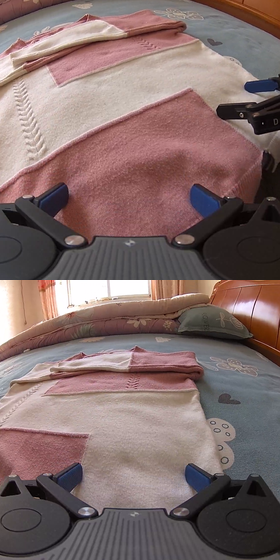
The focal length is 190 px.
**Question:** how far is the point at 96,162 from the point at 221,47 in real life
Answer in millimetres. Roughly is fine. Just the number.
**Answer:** 357

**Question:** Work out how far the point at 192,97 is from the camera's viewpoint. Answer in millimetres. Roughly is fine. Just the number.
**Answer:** 222

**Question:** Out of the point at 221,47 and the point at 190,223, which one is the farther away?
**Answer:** point at 221,47

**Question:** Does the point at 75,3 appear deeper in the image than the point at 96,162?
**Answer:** yes

